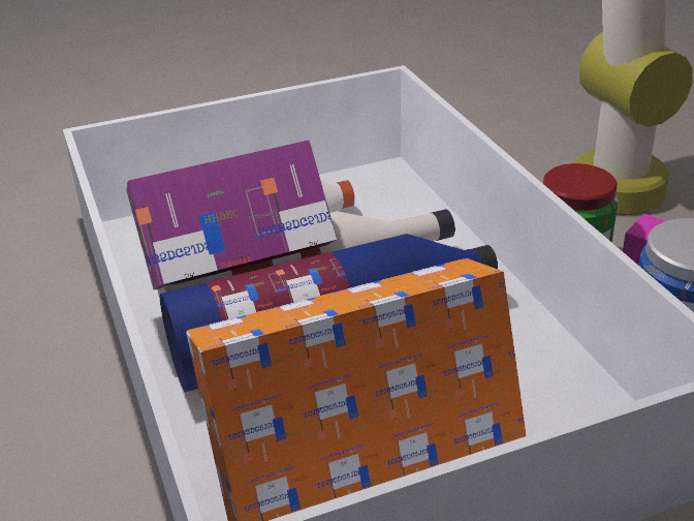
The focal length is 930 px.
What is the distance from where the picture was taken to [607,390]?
80.8cm

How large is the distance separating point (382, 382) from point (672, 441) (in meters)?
0.211

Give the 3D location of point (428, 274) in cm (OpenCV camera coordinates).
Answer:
(5.9, 1.0, 67.8)

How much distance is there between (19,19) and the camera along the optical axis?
64.93 inches

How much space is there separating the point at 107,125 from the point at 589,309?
0.540 meters

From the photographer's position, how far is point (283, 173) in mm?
846

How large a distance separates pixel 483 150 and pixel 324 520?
499 millimetres

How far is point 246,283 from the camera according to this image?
80.5 centimetres

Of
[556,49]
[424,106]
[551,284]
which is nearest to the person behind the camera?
[551,284]

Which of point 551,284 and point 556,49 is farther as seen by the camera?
point 556,49

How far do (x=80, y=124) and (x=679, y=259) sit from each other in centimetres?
84.9

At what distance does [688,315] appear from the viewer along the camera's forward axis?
70.1 centimetres

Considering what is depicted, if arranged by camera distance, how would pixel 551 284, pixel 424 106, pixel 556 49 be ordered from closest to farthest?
1. pixel 551 284
2. pixel 424 106
3. pixel 556 49

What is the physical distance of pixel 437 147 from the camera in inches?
41.73

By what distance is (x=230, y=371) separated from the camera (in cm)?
59.8

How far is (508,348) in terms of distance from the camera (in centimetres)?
66.2

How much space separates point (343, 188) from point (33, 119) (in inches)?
20.63

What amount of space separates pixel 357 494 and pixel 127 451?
0.276 meters

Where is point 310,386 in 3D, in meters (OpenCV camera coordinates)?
(-0.024, 0.083, 0.617)

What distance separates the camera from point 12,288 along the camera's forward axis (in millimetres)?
968

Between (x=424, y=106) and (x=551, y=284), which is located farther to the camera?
(x=424, y=106)

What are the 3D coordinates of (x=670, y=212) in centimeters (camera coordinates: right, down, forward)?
(36.4, -5.4, 104.9)
